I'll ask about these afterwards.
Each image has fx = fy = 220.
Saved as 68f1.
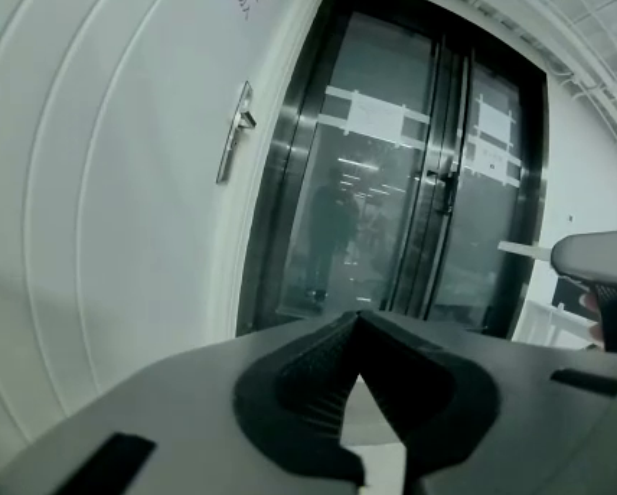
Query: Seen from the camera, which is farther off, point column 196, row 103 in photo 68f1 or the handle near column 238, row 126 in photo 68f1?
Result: handle near column 238, row 126 in photo 68f1
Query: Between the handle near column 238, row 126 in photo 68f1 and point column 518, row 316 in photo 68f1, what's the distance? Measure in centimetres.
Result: 203.8
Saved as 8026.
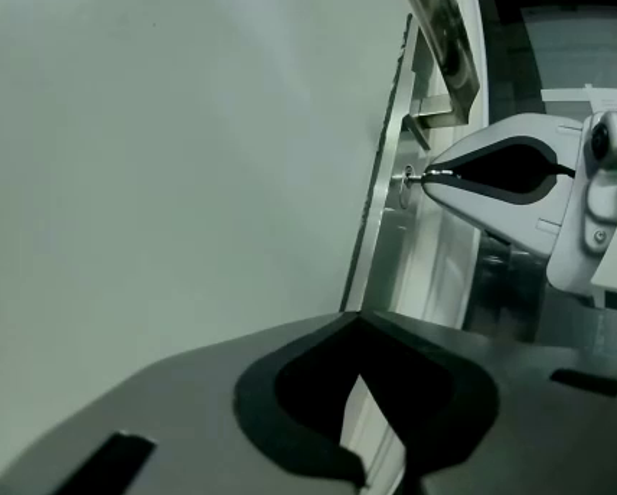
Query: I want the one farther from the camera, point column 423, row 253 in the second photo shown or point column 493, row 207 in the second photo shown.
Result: point column 423, row 253 in the second photo shown
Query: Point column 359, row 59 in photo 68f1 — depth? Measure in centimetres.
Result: 96.8
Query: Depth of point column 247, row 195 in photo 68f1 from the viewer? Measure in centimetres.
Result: 78.2
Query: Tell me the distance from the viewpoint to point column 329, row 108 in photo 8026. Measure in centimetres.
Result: 11.2
